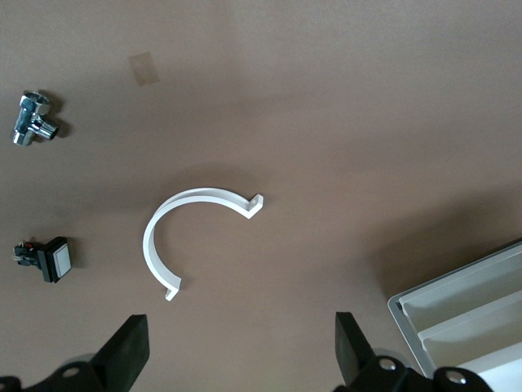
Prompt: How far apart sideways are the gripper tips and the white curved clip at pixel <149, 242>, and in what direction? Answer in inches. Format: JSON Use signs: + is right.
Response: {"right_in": -5.4}

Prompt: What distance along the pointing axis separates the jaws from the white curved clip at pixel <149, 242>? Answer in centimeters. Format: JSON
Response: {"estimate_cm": 24.0}

